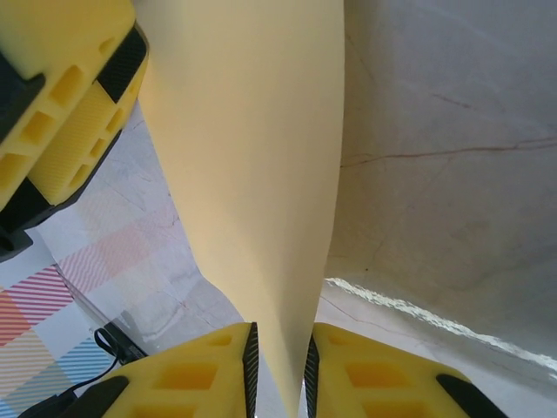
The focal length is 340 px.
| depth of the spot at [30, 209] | 11 cm |
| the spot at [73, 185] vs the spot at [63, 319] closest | The spot at [73, 185] |
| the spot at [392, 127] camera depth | 7 cm |
